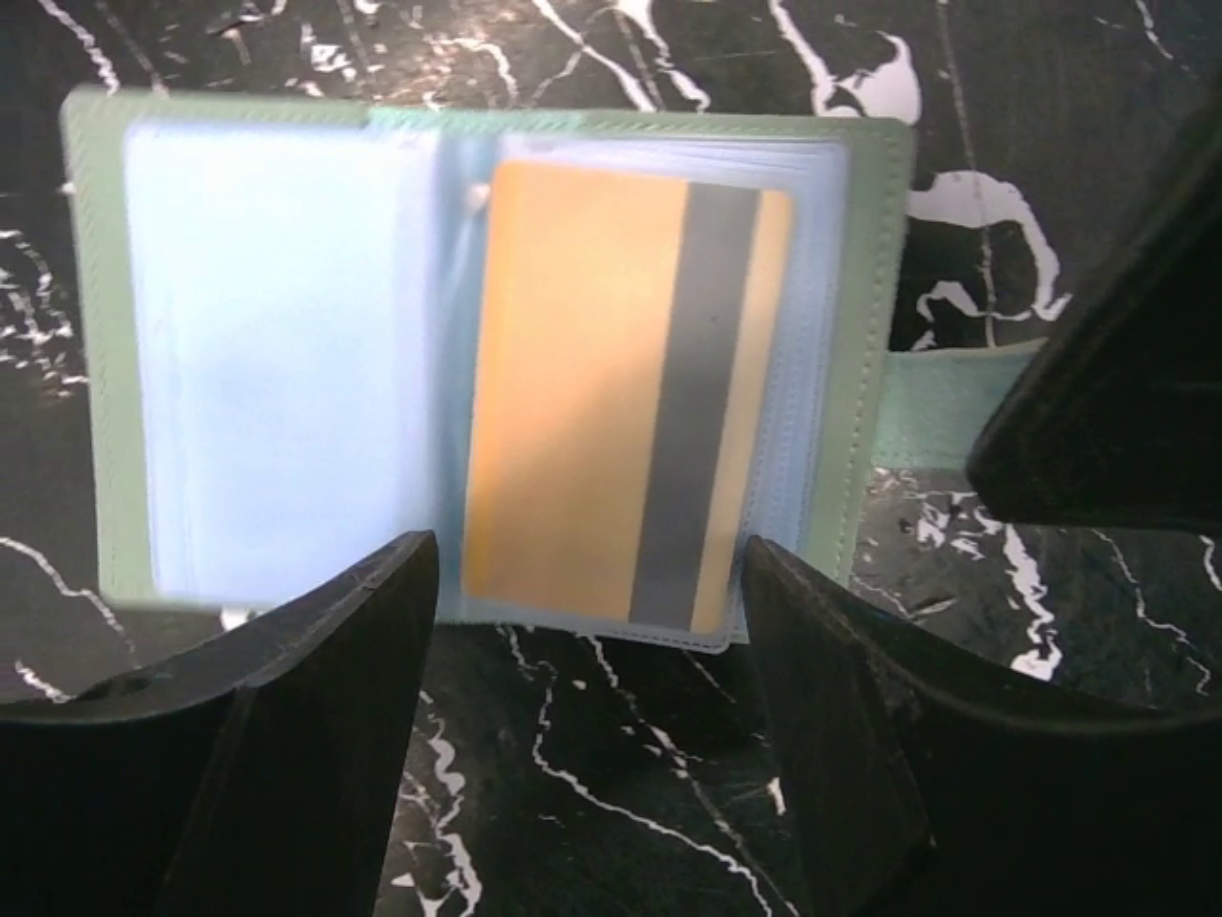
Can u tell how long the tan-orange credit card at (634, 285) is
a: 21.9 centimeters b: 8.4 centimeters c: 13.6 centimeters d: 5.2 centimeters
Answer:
b
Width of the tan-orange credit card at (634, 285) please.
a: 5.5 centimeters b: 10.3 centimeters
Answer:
a
